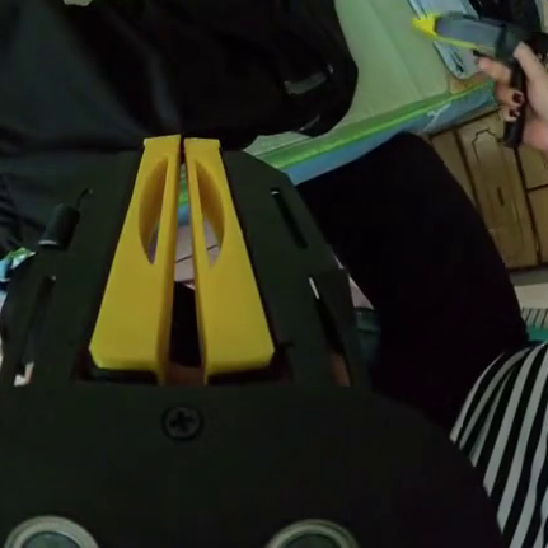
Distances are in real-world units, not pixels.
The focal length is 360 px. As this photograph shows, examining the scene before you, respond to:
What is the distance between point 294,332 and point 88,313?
0.04 metres

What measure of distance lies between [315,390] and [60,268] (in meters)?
0.06

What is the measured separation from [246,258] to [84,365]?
0.04 meters

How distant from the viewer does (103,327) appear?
0.220ft

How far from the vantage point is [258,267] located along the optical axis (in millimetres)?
84

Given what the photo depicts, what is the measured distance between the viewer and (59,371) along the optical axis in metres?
0.06

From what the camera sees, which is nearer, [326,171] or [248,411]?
[248,411]

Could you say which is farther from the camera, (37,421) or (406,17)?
(406,17)

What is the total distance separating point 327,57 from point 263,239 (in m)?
0.36

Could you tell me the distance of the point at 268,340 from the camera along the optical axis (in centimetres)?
7.4

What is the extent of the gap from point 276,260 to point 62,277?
0.161 feet

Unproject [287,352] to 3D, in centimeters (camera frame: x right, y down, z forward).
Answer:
(0.3, 1.6, 7.3)

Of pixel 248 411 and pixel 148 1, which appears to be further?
pixel 148 1

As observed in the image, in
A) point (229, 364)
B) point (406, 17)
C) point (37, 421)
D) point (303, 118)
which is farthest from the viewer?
point (406, 17)

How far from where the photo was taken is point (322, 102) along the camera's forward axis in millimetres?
353

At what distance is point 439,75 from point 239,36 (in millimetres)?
432

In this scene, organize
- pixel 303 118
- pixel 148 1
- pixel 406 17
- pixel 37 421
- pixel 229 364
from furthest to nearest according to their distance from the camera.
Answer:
pixel 406 17, pixel 303 118, pixel 148 1, pixel 229 364, pixel 37 421

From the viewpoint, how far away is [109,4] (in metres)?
0.21

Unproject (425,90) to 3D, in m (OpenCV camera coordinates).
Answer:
(0.258, -0.267, 0.506)

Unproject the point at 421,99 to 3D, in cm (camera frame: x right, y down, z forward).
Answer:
(24.3, -24.7, 49.6)

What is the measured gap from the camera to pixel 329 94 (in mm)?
359

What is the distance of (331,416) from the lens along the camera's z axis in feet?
0.20

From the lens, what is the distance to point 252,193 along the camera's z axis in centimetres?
9.7
